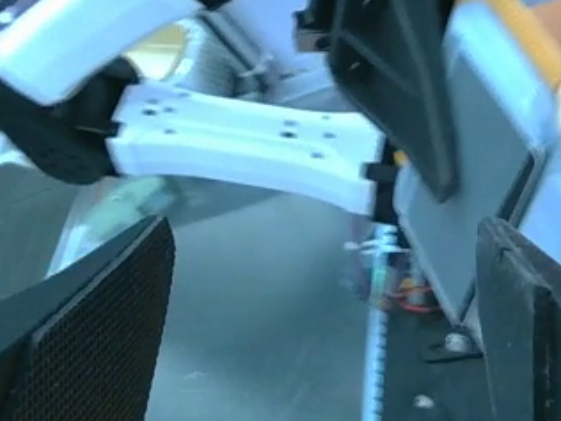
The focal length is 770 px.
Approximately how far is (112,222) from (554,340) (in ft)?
2.81

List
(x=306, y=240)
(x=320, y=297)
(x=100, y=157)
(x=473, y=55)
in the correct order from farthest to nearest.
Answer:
1. (x=306, y=240)
2. (x=320, y=297)
3. (x=100, y=157)
4. (x=473, y=55)

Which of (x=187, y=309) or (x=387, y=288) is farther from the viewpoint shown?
(x=187, y=309)

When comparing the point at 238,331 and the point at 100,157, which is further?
the point at 238,331

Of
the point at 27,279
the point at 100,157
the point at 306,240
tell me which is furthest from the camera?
the point at 27,279

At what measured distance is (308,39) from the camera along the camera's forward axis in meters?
0.31

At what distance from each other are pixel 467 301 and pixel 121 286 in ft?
0.54

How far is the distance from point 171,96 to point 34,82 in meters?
0.10

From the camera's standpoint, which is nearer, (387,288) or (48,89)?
(48,89)

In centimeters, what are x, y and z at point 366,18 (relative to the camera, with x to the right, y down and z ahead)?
(3.3, -7.2, 28.2)

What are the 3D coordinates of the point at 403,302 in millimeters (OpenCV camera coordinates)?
(104, 76, 642)

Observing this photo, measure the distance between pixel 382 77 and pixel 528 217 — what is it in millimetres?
86

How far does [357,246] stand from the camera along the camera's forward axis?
704 millimetres

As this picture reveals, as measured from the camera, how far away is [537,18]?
73.5cm

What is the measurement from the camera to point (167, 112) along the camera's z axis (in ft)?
1.86

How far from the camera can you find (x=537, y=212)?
225 mm

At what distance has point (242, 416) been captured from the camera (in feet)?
2.24

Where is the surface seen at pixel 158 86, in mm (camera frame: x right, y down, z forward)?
(-90, -94, 581)

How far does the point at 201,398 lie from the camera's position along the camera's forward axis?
0.72m

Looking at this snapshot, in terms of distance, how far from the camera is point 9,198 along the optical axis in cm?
297.9

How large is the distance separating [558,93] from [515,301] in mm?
121

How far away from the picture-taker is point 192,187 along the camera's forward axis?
909 millimetres
